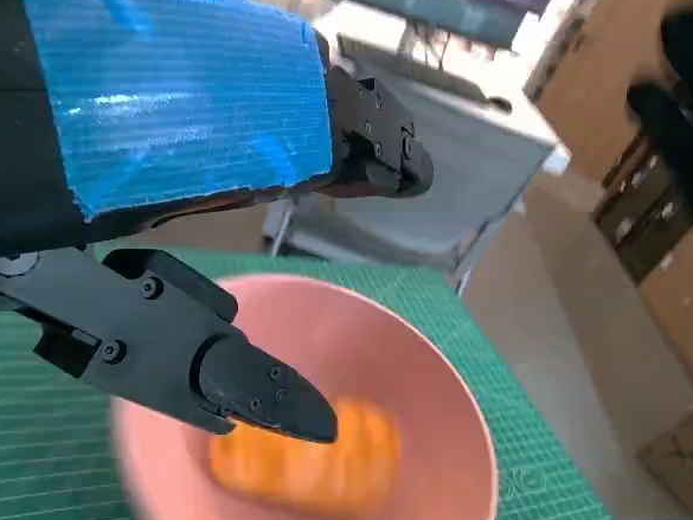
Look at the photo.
Range to the spot at (469, 104)?
[A] 1.02 meters
[B] 0.68 meters
[C] 0.45 meters

[A]

Pick the nearer of the spot at (500, 286) and the spot at (594, 275).
[A] the spot at (500, 286)
[B] the spot at (594, 275)

[A]

0.73 meters: is the spot at (419, 309) farther than that from the camera?
[A] Yes
[B] No

[B]

Straight-line distance, the spot at (594, 275) to the spot at (627, 403)?
[A] 2.13 meters
[B] 0.97 meters
[C] 0.45 meters

[B]

From this vantage point, how far off is the spot at (675, 315)?
[A] 1.02 meters
[B] 2.24 meters
[C] 0.21 meters
[D] 0.47 meters

[B]

the depth at the spot at (505, 143)?
[A] 0.98 meters
[B] 0.55 meters

[A]

Less than 0.9 meters from the camera: is that where the spot at (627, 403) is?
[A] No
[B] Yes

[A]

